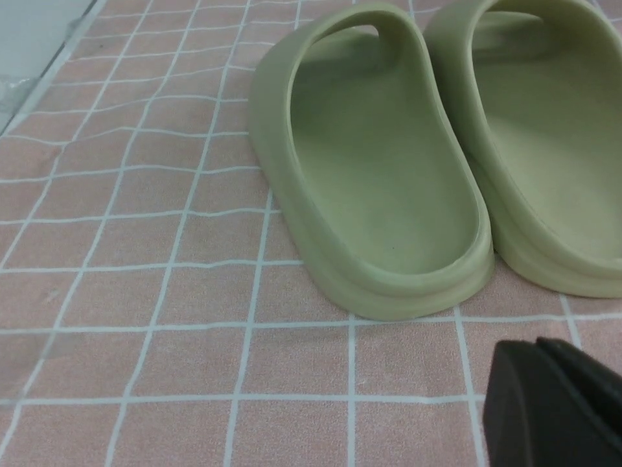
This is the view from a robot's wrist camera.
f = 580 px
the green slides @ column 378, row 169 depth (from camera) - 31.7 centimeters
the surface at column 183, row 401 vs the surface at column 162, row 194 nearer - the surface at column 183, row 401
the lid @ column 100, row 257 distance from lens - no lid in this image
